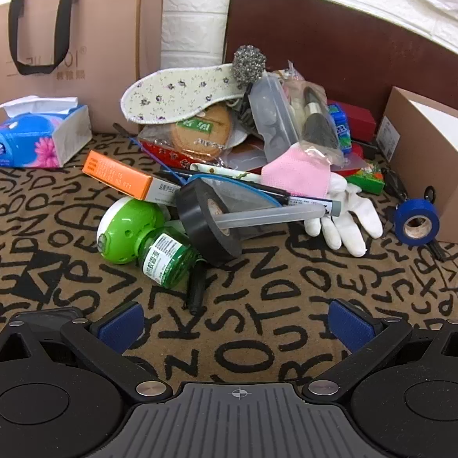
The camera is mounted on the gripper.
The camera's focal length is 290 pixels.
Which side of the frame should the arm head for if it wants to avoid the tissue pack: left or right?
right
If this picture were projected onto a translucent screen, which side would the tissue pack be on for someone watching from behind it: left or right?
right
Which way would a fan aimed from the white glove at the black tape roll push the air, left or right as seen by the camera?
left
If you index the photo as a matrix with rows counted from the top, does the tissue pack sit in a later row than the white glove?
no
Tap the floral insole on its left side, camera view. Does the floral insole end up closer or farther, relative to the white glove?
closer
